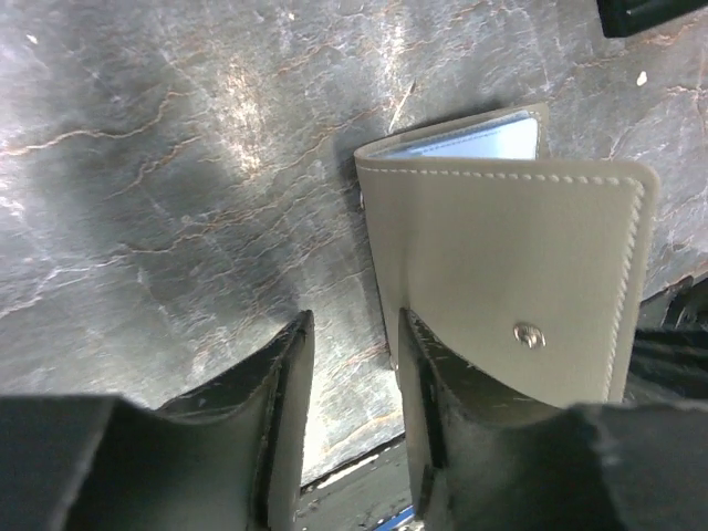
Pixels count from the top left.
gap between jaw tips and the grey-tan card holder at pixel (x=514, y=248)? Roughly is fine.
roughly 6cm
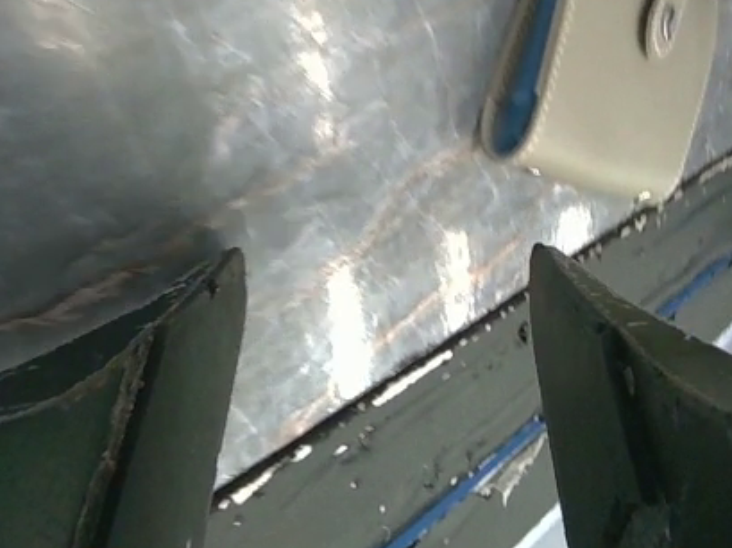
gap between jaw tips and the grey-tan card holder at pixel (x=595, y=94)? Roughly is fine.
roughly 9cm
